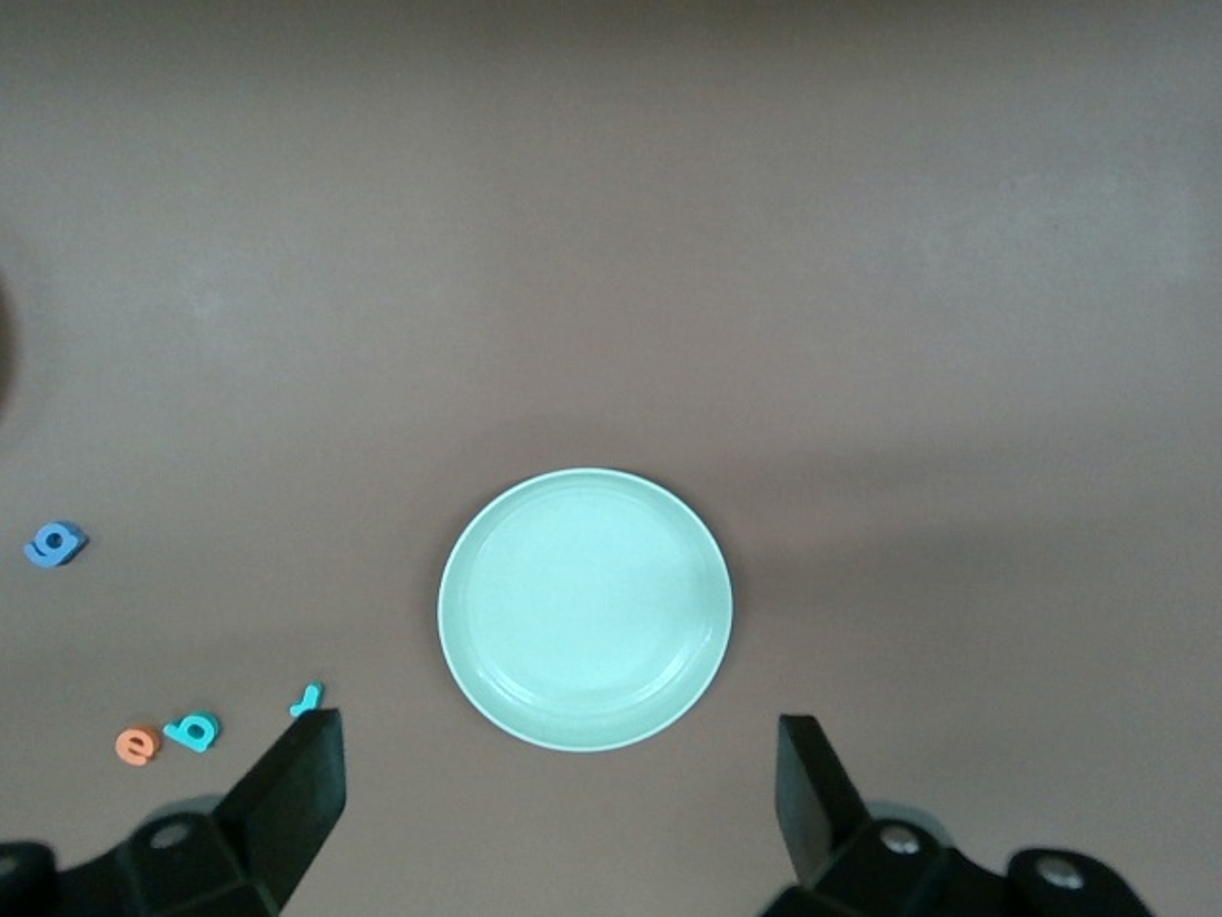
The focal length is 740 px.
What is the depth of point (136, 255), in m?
0.47
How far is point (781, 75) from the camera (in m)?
0.48
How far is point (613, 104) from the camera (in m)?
0.48
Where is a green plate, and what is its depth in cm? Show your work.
Location: (585, 608)
Edge pixels: (482, 713), (688, 506)
Size in pixels = √((688 - 482)² + (713 - 506)²) = 292 px
Real size ≈ 20.0 cm
Distance = focal length × real size / size in pixels = 740 × 20.0 / 292 = 50.7 cm
